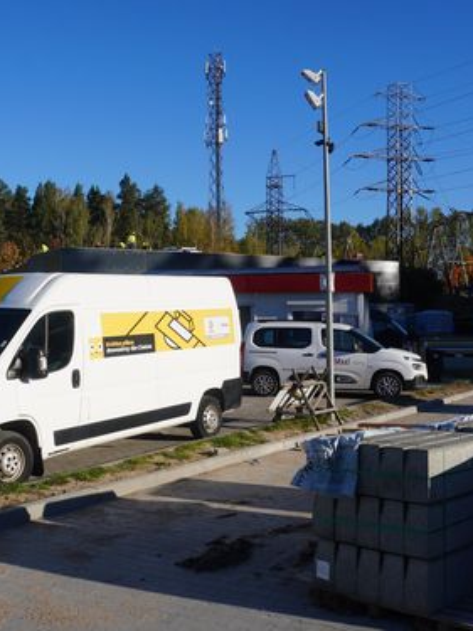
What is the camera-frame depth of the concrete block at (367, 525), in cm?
543.0
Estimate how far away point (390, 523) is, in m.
5.309
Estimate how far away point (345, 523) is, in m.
5.543
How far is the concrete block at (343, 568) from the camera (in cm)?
554.3
